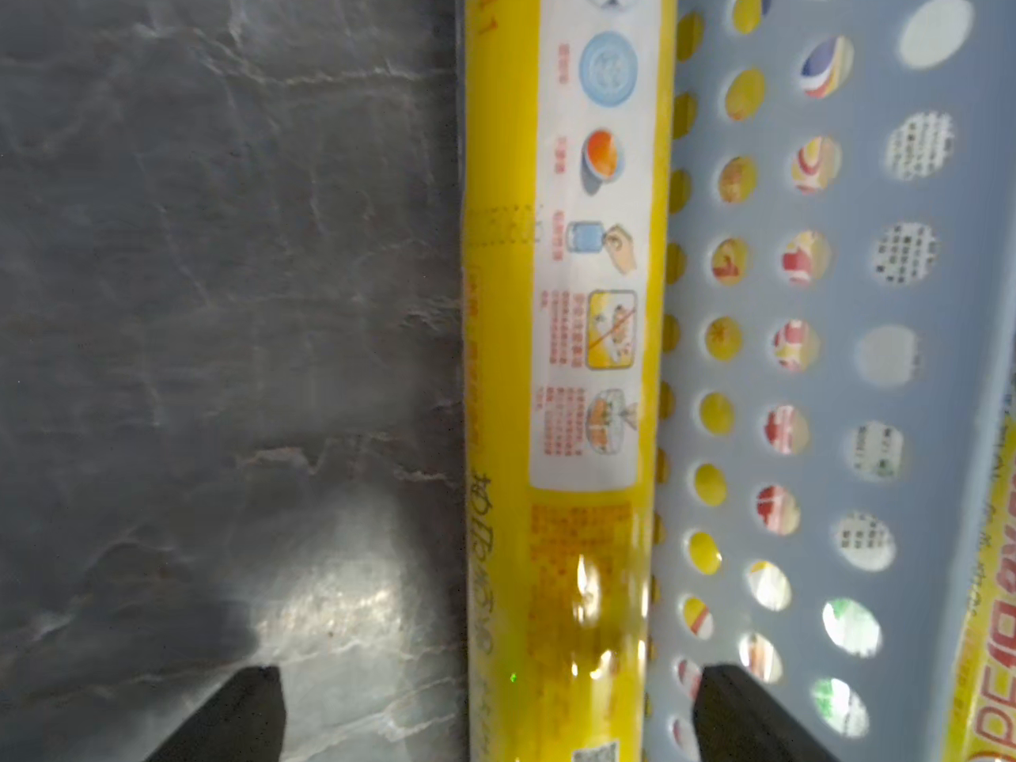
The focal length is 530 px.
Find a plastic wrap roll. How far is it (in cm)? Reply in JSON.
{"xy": [560, 499], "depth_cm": 9.5}
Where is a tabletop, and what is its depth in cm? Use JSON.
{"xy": [42, 335], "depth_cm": 8.1}
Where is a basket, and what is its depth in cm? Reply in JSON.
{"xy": [845, 302], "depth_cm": 8.8}
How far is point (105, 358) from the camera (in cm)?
8.6
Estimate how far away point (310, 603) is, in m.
0.11
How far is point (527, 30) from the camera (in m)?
0.08
